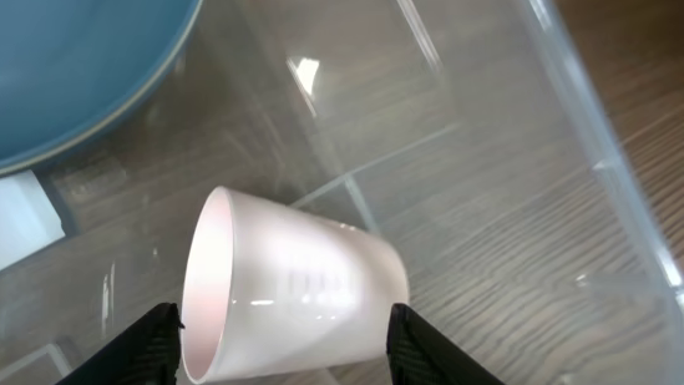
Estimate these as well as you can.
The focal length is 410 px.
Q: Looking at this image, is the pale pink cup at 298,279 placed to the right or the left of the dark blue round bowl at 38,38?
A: right
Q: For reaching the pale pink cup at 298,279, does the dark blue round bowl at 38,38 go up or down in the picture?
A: down
